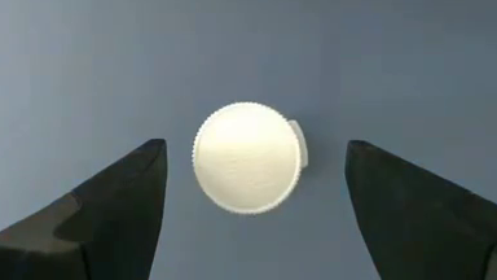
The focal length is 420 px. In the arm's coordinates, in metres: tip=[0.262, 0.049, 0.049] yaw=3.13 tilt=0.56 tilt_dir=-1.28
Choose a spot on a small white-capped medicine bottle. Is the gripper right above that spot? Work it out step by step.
Small white-capped medicine bottle: pixel (249, 158)
Spot straight below the gripper: (258, 157)
Offset right in the image ≈ 0.000 m
Offset up in the image ≈ 0.000 m
Image right, in the arm's axes = (cos(yaw), sin(yaw)) = (cos(3.13), sin(3.13)) = (-1.000, 0.012)
Image up, in the arm's axes = (-sin(yaw), cos(yaw)) = (-0.012, -1.000)
Move = offset right × image right + offset up × image up = 0.000 × (-1.000, 0.012) + 0.000 × (-0.012, -1.000) = (0.000, 0.000) m
Target = tip + move = (0.262, 0.049) + (0.000, 0.000) = (0.262, 0.049) m
Distance to move = √(0.000² + 0.000²) = 0.000 m
Lined up (within 0.02 m)? 0.000 < 0.02, so yes
